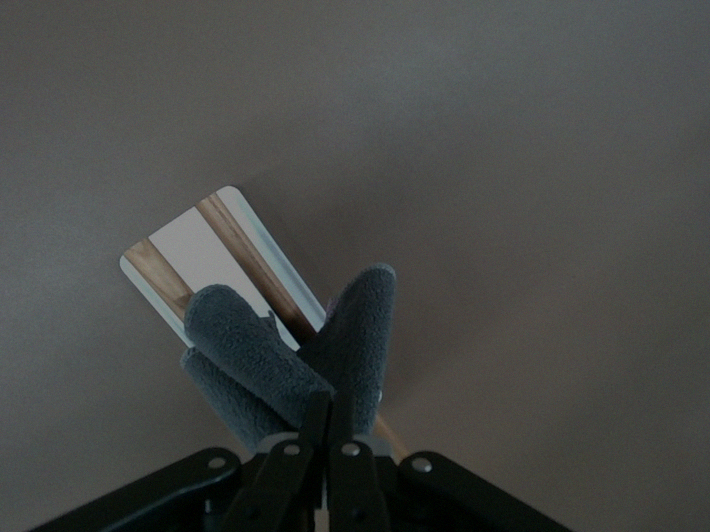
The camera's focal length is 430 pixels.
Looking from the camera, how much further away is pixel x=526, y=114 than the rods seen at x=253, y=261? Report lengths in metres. 0.177 m
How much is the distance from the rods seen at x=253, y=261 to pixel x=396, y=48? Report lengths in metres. 0.247 m
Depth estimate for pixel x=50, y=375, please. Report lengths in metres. 0.321 m
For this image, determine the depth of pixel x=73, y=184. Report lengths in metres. 0.310 m
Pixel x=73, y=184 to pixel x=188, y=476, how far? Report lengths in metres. 0.285 m
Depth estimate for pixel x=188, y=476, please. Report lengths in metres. 0.106 m
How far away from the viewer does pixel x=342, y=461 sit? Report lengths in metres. 0.115 m
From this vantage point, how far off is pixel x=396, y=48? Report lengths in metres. 0.380 m
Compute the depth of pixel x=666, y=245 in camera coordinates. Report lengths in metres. 0.535 m
